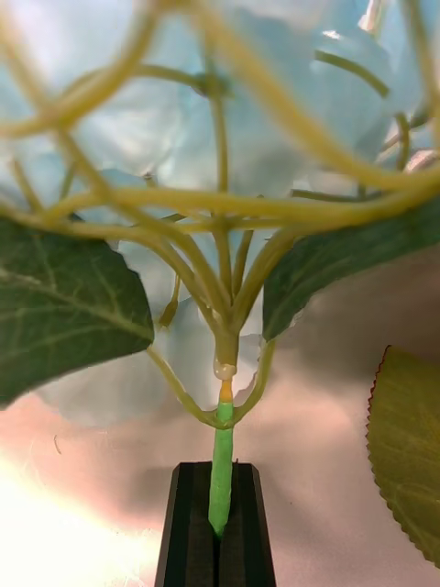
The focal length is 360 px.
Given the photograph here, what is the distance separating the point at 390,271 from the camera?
109mm

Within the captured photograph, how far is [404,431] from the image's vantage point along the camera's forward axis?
0.102 meters

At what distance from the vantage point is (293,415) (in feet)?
0.358

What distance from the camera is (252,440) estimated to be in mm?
110

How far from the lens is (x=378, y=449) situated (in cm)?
10.4

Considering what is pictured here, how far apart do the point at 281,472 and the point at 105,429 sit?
5.7 cm

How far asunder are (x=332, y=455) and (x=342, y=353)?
3.1cm

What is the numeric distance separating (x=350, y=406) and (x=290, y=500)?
34 millimetres

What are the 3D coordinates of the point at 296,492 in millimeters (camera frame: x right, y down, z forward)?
(24, 60, 107)

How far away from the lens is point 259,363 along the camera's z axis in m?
0.110

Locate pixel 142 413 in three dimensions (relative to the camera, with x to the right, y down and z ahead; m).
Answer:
(-0.024, 0.038, 0.114)

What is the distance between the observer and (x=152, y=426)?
0.113 metres

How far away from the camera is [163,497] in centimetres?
11.1

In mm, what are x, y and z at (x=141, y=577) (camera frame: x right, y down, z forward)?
(-24, 88, 110)

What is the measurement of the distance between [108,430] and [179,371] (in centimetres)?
3.1

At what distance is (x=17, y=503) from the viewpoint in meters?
0.116

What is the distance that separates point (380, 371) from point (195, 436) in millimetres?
59

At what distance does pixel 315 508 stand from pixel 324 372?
4.0 centimetres
